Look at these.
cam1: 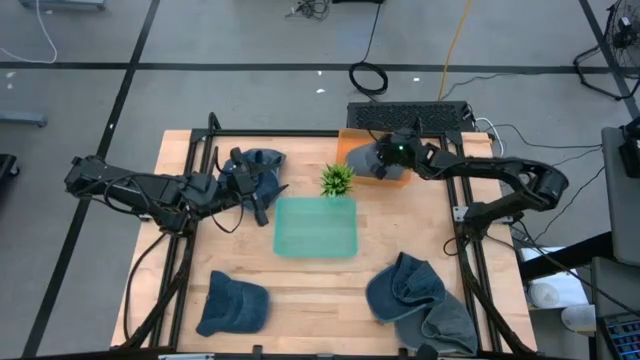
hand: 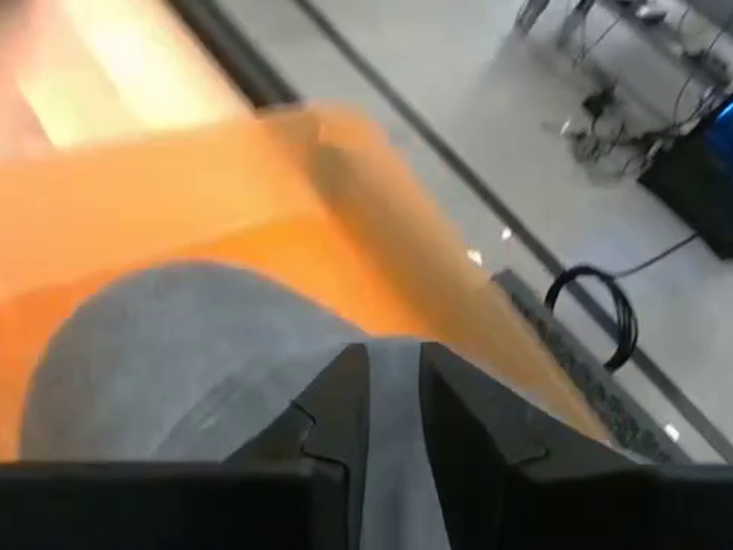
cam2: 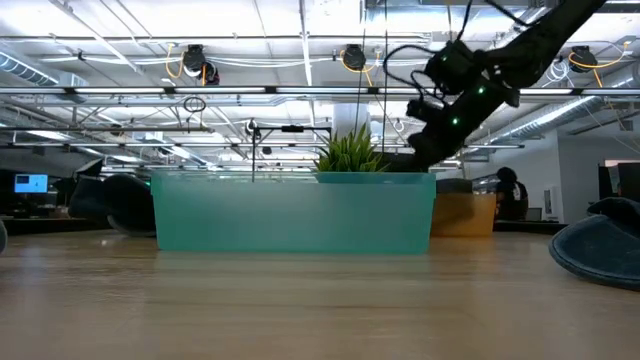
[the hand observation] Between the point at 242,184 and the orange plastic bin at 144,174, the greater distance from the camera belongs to the point at 242,184.
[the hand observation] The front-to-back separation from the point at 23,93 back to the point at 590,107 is 187 centimeters.
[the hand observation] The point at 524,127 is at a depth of 193 centimeters.
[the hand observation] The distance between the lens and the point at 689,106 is 211 centimeters.
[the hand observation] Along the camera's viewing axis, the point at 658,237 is 183 centimeters out.
